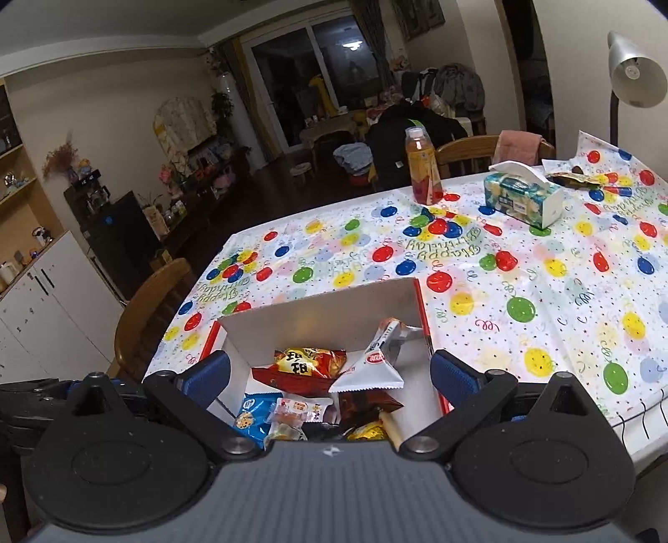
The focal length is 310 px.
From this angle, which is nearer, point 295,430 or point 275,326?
point 295,430

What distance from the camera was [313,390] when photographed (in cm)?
35.0

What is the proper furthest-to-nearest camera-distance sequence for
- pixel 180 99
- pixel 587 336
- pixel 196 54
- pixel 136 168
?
pixel 196 54 > pixel 180 99 > pixel 136 168 > pixel 587 336

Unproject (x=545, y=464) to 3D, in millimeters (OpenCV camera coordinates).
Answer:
(42, 36, 42)

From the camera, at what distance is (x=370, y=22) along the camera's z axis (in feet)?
11.70

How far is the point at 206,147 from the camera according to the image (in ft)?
12.90

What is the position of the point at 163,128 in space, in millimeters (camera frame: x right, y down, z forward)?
(-1968, -1772, 2994)

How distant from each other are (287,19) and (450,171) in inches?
189.91

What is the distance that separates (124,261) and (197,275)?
655 millimetres

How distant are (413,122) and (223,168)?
290.4cm

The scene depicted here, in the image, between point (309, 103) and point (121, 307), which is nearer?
point (121, 307)

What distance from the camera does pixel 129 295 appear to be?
2351 mm

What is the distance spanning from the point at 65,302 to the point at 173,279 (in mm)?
1352

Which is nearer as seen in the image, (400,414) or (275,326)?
(400,414)

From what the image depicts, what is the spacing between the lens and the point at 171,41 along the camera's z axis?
117.86 inches

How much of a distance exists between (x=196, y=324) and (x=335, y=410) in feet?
1.32

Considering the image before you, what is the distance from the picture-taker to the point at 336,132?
3.43m

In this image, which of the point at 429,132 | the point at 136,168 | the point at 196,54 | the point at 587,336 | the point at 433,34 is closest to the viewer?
the point at 587,336

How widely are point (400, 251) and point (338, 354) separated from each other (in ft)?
0.87

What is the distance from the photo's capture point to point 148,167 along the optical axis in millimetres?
2821

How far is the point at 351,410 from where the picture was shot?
0.32 meters

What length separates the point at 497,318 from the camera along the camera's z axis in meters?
0.40

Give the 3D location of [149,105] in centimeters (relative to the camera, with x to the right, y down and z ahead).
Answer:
(-214.8, -205.0, 282.9)
